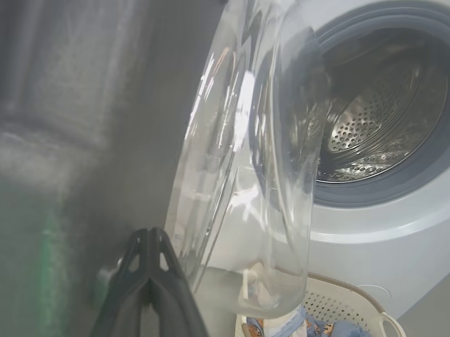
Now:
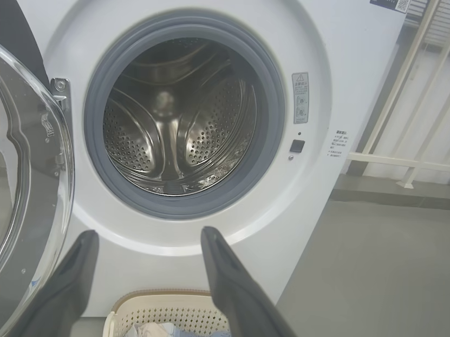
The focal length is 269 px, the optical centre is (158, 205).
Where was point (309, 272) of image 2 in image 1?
[447, 290]
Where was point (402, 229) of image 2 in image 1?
out of view
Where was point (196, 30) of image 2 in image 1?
[407, 20]
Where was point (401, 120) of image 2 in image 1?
out of view
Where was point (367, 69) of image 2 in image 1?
out of view
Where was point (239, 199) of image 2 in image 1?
[401, 197]
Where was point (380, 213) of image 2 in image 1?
out of view
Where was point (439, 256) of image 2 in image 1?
out of view
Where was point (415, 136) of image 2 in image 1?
out of view
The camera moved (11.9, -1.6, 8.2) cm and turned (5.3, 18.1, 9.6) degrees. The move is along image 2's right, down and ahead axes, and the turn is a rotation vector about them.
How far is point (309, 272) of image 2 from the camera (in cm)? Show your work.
In image 1: (447, 290)
Lens distortion: too large to triangulate
Depth ≈ 89.4 cm
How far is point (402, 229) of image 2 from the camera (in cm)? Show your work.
In image 1: out of view, so can't triangulate
Depth ≈ 122.4 cm
